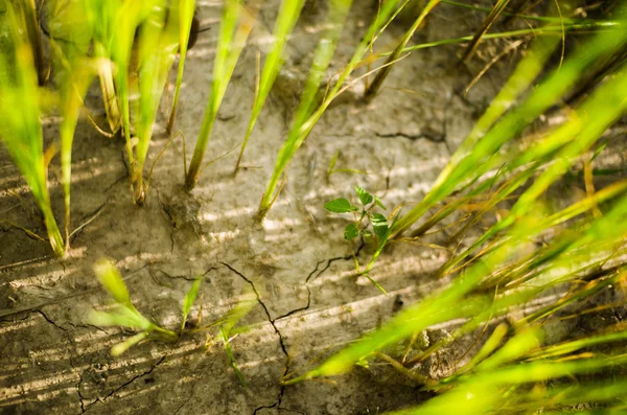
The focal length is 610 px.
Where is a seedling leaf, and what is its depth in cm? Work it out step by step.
Pixel: (119, 319)
Endpoints: (88, 317), (152, 323)
Size in pixels = √((152 − 88)² + (323 − 317)²) = 64 px
True size ≈ 3.6 cm
Depth = focal length × true size ÷ size in pixels = 610 × 3.6 ÷ 64 = 34.3 cm
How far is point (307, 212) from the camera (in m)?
0.407
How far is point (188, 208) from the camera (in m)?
0.385
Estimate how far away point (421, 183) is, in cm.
43.1
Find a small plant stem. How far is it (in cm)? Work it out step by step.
Pixel: (108, 89)
Endpoints: (98, 42), (116, 132)
Size in pixels = √((116 − 98)² + (132 − 42)²) = 92 px
True size ≈ 5.3 cm
Depth = focal length × true size ÷ size in pixels = 610 × 5.3 ÷ 92 = 35.1 cm
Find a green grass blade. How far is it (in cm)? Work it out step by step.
Pixel: (190, 300)
Endpoints: (181, 331), (199, 277)
Size in pixels = √((199 − 181)² + (331 − 277)²) = 57 px
True size ≈ 3.1 cm
Depth = focal length × true size ÷ size in pixels = 610 × 3.1 ÷ 57 = 33.2 cm
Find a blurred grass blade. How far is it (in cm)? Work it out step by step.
Pixel: (112, 281)
Endpoints: (98, 260), (129, 304)
Size in pixels = √((129 − 98)² + (304 − 260)²) = 54 px
True size ≈ 3.1 cm
Depth = focal length × true size ÷ size in pixels = 610 × 3.1 ÷ 54 = 35.0 cm
